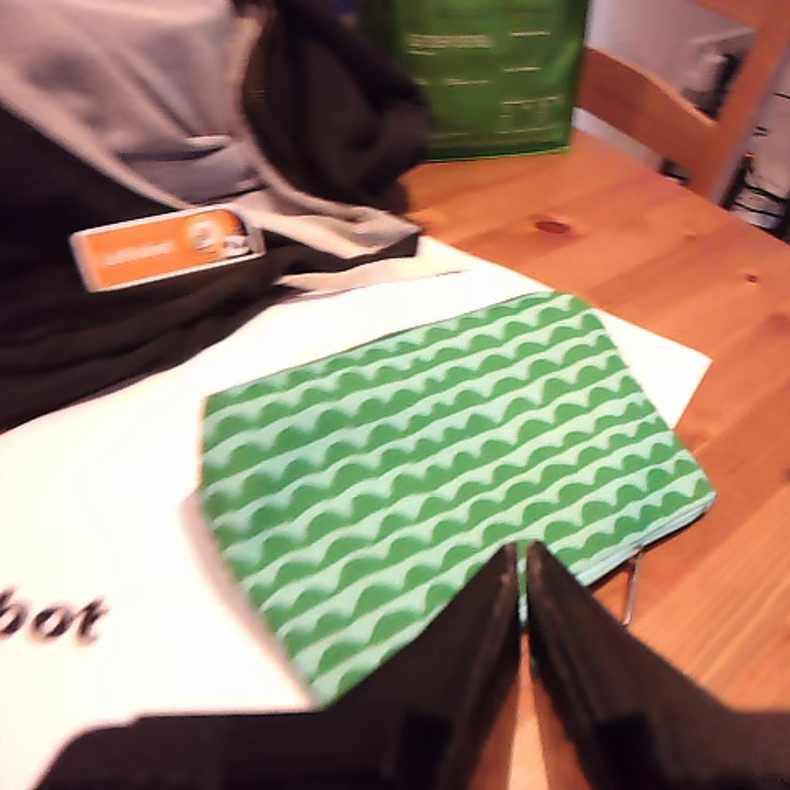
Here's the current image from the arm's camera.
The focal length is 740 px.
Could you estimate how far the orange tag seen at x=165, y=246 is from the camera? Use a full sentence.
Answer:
The distance from the camera to the orange tag seen at x=165, y=246 is 450 millimetres.
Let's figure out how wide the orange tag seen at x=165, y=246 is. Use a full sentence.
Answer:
The width across the orange tag seen at x=165, y=246 works out to 38 millimetres.
